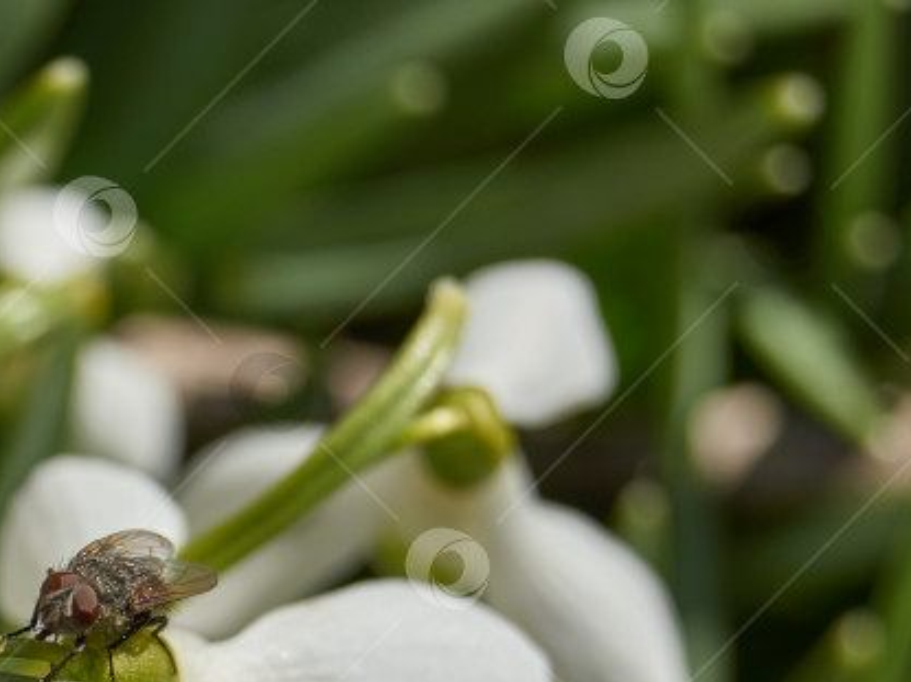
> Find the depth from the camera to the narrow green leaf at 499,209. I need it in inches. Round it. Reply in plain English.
Measured from the camera, the narrow green leaf at 499,209 is 7 in away.
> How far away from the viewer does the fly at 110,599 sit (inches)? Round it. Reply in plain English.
In camera coordinates, the fly at 110,599 has a depth of 5 in.
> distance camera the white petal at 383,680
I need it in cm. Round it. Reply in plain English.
The range from the camera to the white petal at 383,680 is 12 cm.
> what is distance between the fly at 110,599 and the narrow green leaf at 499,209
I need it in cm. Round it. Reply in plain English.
The vector from the fly at 110,599 to the narrow green leaf at 499,209 has a length of 8 cm.
